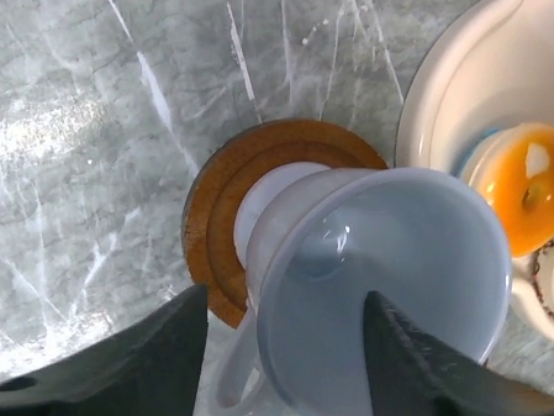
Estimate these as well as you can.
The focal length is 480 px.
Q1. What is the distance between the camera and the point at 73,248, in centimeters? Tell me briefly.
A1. The point at 73,248 has a depth from the camera of 21.6 centimeters.

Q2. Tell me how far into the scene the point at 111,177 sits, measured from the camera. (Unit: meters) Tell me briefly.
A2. Relative to the camera, the point at 111,177 sits at a depth of 0.214 meters.

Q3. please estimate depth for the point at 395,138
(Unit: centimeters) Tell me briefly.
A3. Measured from the camera, the point at 395,138 is 24.5 centimeters away.

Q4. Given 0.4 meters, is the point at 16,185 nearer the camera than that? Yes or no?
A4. Yes

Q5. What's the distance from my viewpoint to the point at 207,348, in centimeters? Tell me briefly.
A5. Seen from the camera, the point at 207,348 lies at a depth of 24.2 centimeters.

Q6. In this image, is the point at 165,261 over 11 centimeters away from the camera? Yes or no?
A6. Yes

